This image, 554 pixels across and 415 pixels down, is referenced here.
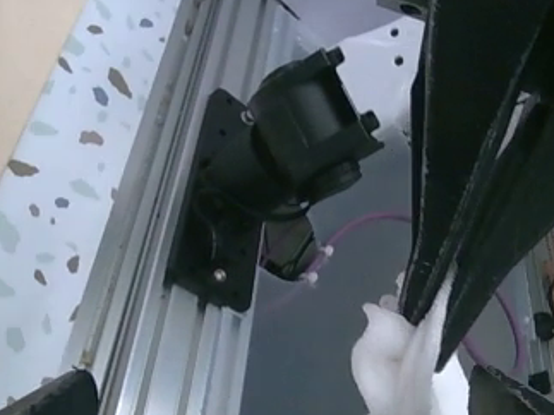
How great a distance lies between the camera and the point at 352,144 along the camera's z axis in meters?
0.431

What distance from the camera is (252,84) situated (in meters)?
0.639

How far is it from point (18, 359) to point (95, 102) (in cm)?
20.4

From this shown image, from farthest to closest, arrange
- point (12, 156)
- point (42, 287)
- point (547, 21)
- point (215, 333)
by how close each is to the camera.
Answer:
point (215, 333) > point (12, 156) > point (42, 287) > point (547, 21)

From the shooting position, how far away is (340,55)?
1.431ft

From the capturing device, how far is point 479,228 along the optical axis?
144 millimetres

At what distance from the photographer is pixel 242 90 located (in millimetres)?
624

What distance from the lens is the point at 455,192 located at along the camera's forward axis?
0.141 m

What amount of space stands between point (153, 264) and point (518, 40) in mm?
376

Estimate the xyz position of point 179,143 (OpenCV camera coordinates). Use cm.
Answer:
(-7.6, -4.9, 53.6)

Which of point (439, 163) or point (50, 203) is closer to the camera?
point (439, 163)

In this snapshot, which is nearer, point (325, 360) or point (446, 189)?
point (446, 189)

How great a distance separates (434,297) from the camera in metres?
0.156

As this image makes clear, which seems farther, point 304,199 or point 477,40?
point 304,199

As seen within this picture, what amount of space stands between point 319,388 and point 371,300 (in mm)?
128

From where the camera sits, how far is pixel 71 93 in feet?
1.581

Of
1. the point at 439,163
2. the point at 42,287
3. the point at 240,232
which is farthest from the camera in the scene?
the point at 240,232

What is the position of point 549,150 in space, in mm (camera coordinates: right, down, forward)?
(52, -11, 127)

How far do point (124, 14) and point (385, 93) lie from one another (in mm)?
248

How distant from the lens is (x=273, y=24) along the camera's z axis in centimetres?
71.6

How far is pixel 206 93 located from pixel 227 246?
15.1cm

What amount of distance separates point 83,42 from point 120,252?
17.0 cm

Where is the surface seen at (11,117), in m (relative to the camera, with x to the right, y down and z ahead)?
(-0.166, -0.056, 0.436)
